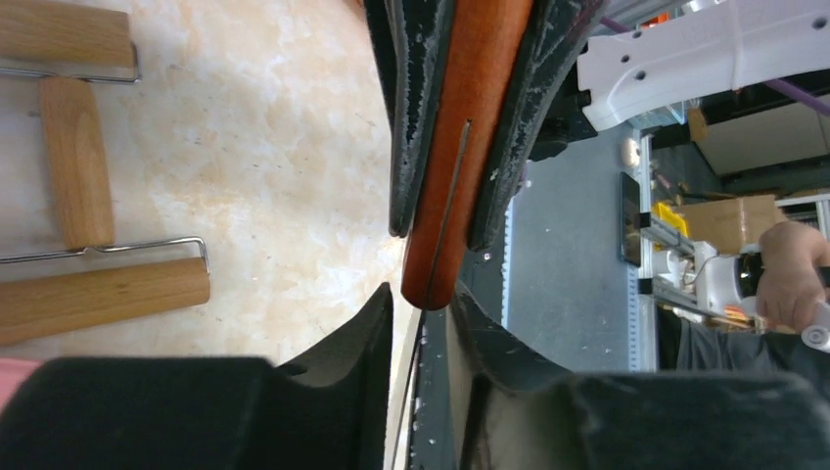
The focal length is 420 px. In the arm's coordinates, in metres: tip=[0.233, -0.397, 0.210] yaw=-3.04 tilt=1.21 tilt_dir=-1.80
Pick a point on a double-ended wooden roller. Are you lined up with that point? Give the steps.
Double-ended wooden roller: at (53, 31)
Spot straight below the gripper: (241, 308)
Offset right in the image ≈ -0.121 m
Offset up in the image ≈ 0.136 m
Image right, in the arm's axes = (cos(yaw), sin(yaw)) = (cos(-3.04), sin(-3.04)) = (-0.995, -0.101)
Image up, in the arm's axes = (-sin(yaw), cos(yaw)) = (0.101, -0.995)
Move = offset right · image right + offset up · image up = -0.121 · (-0.995, -0.101) + 0.136 · (0.101, -0.995) = (0.134, -0.123) m
Goal = tip + move = (0.233, -0.397) + (0.134, -0.123) = (0.367, -0.520) m
Distance to move = √(0.134² + (-0.123)²) = 0.182 m
Lined up (within 0.02 m)? 0.182 ≥ 0.02, so no
